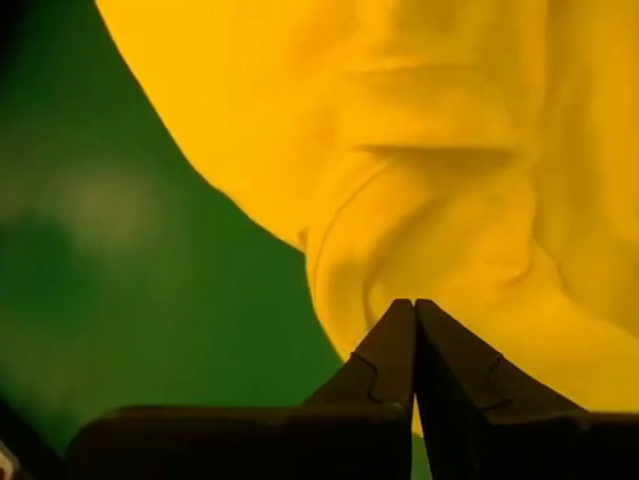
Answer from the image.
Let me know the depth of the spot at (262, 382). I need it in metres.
About 0.195 m.

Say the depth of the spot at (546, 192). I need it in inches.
About 5.2 in.

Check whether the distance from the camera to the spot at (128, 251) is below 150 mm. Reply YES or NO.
NO.

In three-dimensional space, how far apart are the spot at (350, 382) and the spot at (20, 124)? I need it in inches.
About 16.2 in.

